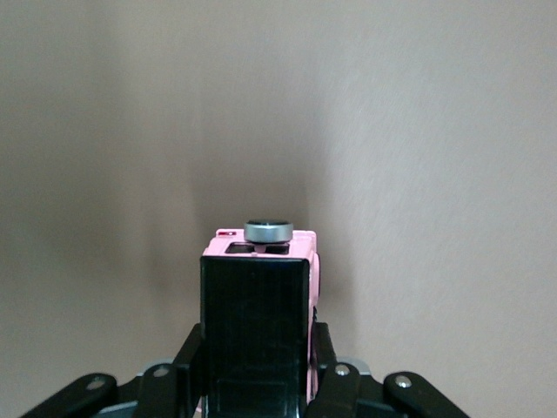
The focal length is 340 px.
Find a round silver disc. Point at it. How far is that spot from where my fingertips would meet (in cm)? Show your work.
Where the fingertips would meet: pixel (260, 340), depth ~ 16.4 cm
Round silver disc: pixel (265, 231), depth ~ 13.3 cm
Ahead = object depth - fingertip depth = 13.3 - 16.4 = -3.1 cm
Right of the fingertips ~ 0.4 cm
Down from the fingertips ~ -5.5 cm
Straight-line distance = sqrt(ahead**2 + right**2 + down**2) = sqrt((-3.1)**2 + 0.4**2 + (-5.5)**2) = 6.3 cm
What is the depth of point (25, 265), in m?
0.21
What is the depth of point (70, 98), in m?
0.19
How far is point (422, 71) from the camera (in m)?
0.18
